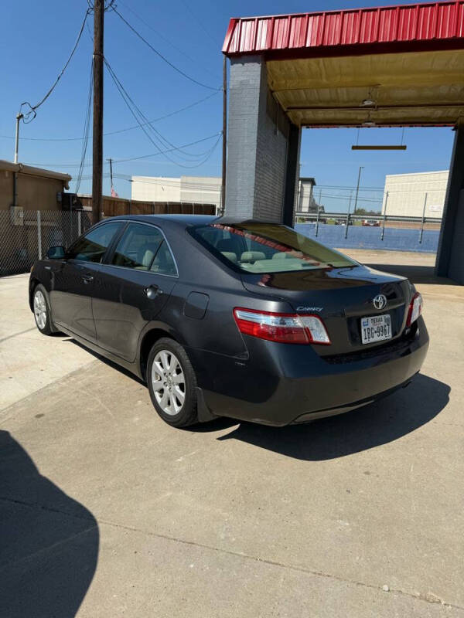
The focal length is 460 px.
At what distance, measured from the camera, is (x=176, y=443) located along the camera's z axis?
3.21 metres

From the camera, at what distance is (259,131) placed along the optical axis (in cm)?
916

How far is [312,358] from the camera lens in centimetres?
270

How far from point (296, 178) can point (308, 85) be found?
3.85 metres

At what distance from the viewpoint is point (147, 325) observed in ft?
11.4

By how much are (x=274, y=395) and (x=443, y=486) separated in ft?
3.85

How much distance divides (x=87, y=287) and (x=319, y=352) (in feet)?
8.32

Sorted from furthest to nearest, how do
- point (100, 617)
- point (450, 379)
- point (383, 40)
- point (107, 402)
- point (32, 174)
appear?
point (32, 174)
point (383, 40)
point (450, 379)
point (107, 402)
point (100, 617)

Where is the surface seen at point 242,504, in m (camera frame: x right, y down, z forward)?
(0.06, 1.09, 2.58)

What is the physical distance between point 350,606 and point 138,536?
1.04 meters

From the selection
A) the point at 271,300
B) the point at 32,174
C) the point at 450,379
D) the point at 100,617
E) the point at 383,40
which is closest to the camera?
the point at 100,617

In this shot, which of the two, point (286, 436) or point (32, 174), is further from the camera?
point (32, 174)

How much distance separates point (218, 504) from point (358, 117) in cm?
1428

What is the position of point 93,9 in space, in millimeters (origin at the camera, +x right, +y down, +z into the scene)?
(-3391, -7362, 11367)

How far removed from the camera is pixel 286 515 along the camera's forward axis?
2490 mm

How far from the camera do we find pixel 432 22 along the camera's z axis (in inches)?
308

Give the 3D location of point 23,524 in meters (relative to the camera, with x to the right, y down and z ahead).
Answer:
(-1.08, 1.11, 2.39)

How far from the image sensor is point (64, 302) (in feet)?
16.0

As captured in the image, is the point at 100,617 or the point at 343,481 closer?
the point at 100,617

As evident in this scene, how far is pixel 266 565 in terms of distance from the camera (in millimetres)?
2137

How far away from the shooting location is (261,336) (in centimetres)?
269

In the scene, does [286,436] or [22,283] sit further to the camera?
[22,283]

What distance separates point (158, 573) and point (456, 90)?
1268 cm
